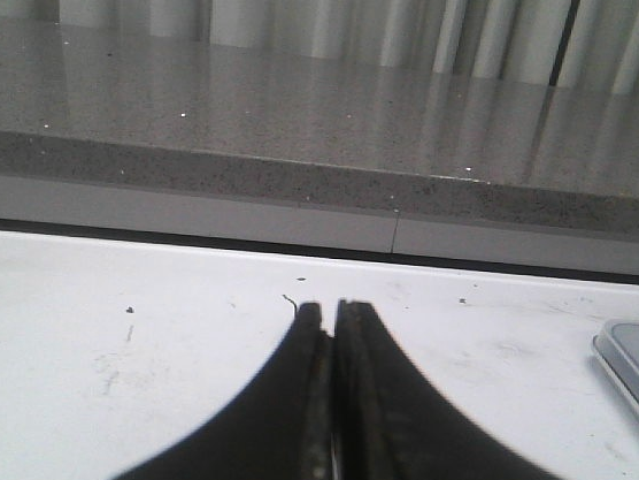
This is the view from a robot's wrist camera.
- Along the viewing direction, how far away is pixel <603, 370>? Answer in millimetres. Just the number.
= 438
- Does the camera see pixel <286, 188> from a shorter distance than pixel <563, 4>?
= yes
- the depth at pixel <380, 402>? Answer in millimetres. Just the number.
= 80
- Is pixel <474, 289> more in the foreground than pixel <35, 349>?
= no
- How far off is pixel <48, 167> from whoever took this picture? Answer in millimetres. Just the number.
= 510
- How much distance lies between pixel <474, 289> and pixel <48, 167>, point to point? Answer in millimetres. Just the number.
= 401
